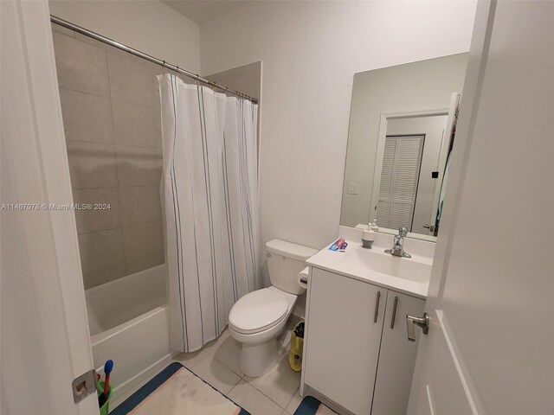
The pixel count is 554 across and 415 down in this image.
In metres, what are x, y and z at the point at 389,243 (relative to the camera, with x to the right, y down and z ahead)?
(0.71, 0.23, 1.42)

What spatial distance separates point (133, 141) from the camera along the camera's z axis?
1.81 metres

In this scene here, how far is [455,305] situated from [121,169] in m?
2.12

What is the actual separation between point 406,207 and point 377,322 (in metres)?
0.72

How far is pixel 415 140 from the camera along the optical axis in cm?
131

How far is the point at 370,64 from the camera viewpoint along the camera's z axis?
1.37 m

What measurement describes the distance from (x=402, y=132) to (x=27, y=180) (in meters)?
1.56

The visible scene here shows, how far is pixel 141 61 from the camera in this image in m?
1.76

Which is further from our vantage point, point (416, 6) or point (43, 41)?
point (416, 6)

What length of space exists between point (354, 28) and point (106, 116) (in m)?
1.79

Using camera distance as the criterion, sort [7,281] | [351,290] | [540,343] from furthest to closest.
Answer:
[351,290], [7,281], [540,343]

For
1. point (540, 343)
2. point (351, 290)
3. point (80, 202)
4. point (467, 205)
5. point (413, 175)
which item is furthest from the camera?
point (80, 202)

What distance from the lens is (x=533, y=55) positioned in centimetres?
35

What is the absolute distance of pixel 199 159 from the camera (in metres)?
1.42

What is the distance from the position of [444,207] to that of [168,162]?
130 cm

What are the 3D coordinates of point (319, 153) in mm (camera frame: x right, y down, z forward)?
(309, -390, 1619)

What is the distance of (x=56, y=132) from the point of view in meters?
0.38

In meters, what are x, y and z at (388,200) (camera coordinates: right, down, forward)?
(0.70, -0.05, 1.42)

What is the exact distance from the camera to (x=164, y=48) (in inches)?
74.3

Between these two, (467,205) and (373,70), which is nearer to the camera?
(467,205)

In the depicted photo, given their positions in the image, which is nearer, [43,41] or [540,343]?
[540,343]

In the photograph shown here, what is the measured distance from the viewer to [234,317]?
4.52 feet

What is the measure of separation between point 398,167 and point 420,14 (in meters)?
0.81
